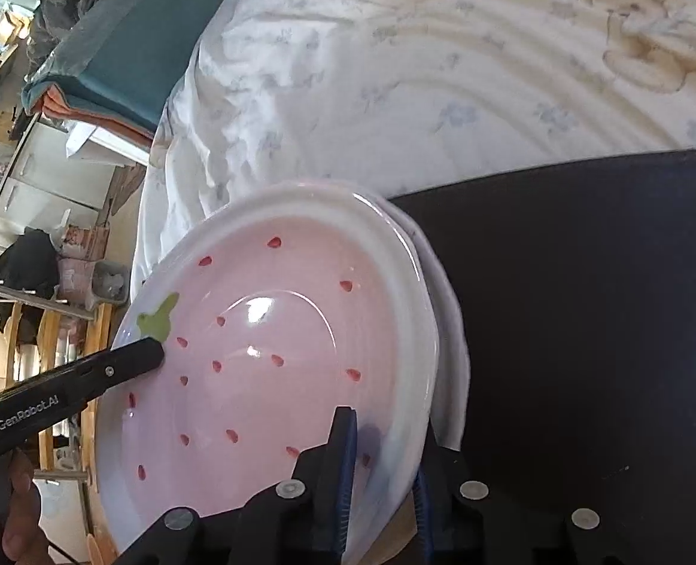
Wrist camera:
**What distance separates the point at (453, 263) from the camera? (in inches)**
6.6 in

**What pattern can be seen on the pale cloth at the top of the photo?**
It has a faint, scattered floral print, with part of a larger brown design near the top right corner.

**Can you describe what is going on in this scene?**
Black grippers are at a stack of glossy plates beside a dark, flat surface. A rumpled, pale patterned cloth lies behind them. On the left there is a cluttered room with folded fabric, wooden pieces and part of a person's hand.

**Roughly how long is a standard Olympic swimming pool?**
50 metres

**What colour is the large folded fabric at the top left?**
It is dark teal, with some orange fabric beneath it.

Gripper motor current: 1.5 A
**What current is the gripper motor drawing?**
The gripper motor is drawing 1.5 A.

